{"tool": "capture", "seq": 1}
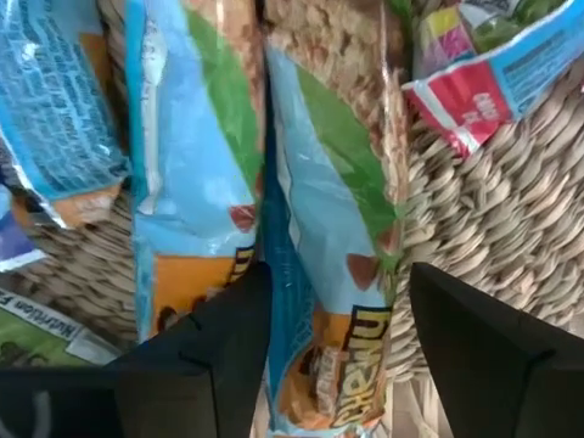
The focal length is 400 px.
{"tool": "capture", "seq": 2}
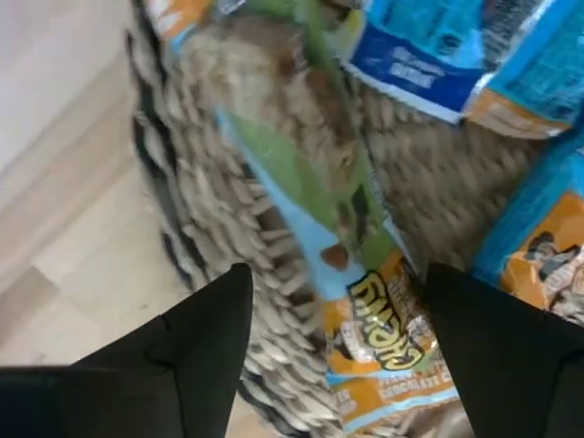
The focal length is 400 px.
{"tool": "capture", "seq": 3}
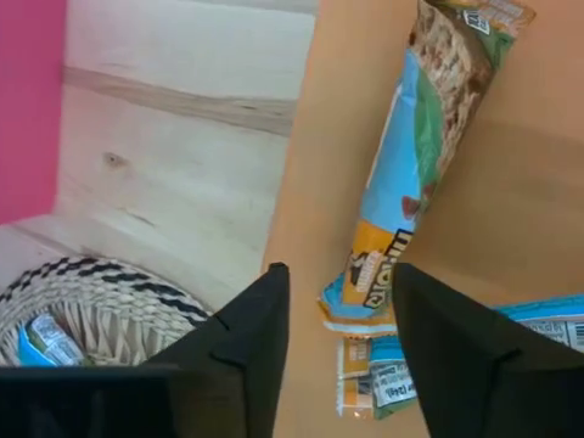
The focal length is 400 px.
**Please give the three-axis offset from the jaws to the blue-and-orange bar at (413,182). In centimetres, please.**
Right 2.2 centimetres, then up 2.1 centimetres, then forward 2.7 centimetres

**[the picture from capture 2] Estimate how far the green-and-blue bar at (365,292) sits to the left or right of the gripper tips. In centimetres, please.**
Right 0.4 centimetres

